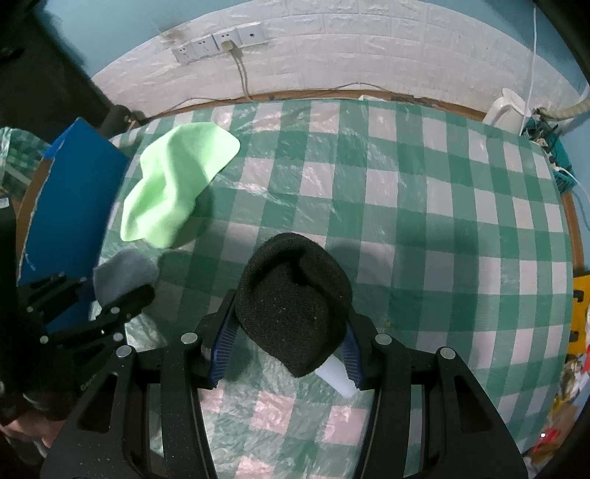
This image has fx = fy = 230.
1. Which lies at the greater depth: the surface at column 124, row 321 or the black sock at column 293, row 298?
the surface at column 124, row 321
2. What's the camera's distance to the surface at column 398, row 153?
18.7cm
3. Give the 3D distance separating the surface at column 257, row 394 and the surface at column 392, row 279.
14.4cm
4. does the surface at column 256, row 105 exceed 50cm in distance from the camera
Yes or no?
no
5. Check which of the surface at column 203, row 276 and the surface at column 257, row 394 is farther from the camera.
the surface at column 203, row 276
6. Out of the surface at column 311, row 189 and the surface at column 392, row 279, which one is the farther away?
the surface at column 311, row 189
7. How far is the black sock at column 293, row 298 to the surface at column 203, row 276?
12.8cm
